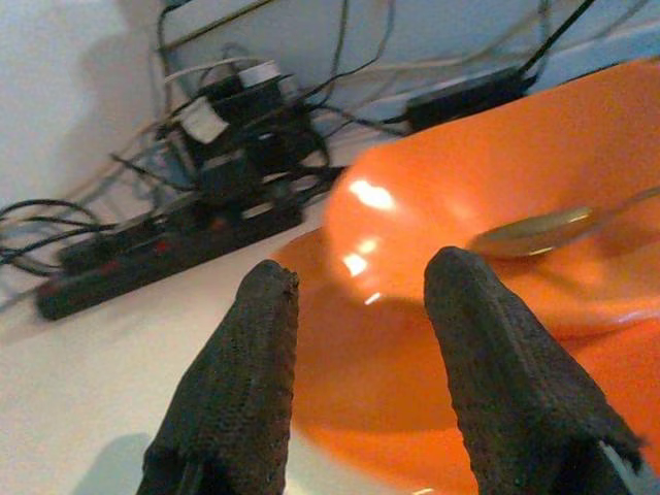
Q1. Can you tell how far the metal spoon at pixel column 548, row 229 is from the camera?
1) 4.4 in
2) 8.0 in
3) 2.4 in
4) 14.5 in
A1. 2) 8.0 in

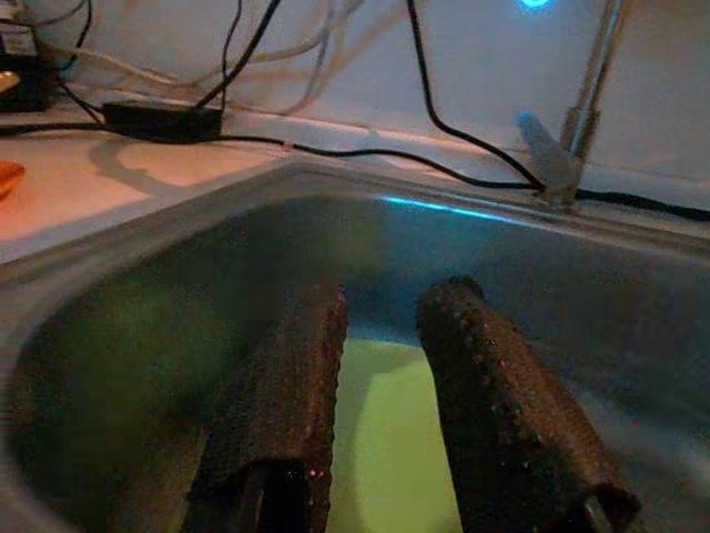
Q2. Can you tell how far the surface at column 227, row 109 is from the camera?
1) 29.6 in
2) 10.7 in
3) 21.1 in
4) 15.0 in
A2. 3) 21.1 in

